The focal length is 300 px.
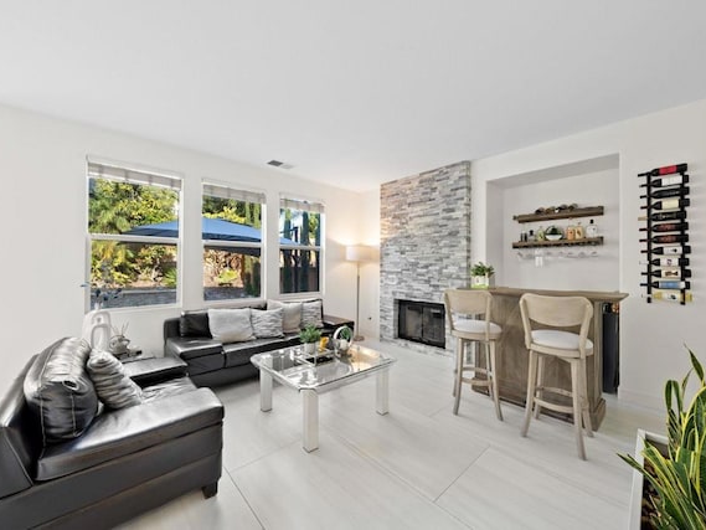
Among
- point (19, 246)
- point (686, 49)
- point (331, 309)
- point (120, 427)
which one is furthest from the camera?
point (331, 309)

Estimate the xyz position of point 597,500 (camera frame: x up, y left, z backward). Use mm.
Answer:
(-1316, -1368, -1636)

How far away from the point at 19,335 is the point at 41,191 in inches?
53.0

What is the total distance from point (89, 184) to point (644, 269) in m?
5.60

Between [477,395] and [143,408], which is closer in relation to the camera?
[143,408]

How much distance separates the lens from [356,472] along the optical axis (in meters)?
1.91

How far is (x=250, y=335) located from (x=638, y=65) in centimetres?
419

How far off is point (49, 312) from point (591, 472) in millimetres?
4632

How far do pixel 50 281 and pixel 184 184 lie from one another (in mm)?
1617

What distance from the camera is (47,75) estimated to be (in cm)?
229

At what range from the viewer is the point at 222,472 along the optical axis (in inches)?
75.5

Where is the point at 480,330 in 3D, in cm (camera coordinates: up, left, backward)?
(-57, -112, -258)

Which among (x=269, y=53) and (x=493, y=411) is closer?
(x=269, y=53)

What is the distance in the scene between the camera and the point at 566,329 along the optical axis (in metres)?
2.57

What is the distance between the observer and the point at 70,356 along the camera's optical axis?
5.81ft

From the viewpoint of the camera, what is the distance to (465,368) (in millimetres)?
2736

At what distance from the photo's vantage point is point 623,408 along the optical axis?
107 inches

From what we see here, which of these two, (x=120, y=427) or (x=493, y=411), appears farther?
(x=493, y=411)

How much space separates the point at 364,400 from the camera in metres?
2.90

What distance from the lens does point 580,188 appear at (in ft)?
11.4

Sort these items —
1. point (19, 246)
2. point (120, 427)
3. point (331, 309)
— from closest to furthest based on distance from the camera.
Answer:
point (120, 427)
point (19, 246)
point (331, 309)

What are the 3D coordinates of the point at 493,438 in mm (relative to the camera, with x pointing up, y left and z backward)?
(-1314, -1066, -2238)

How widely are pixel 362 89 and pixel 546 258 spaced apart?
9.88ft
